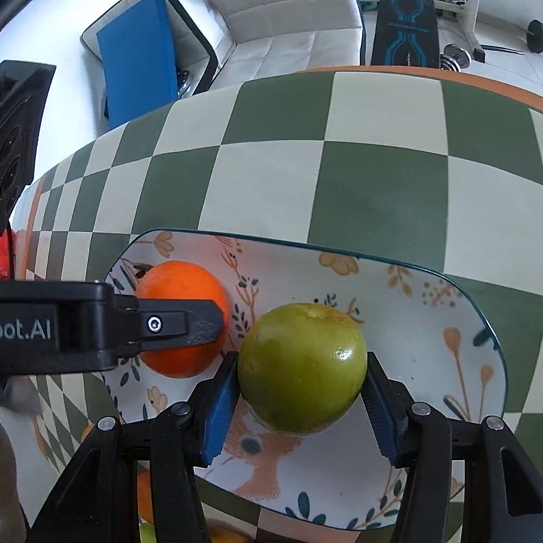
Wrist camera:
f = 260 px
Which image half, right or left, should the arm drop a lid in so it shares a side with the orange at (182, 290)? left
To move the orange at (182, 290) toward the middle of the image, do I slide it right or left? right
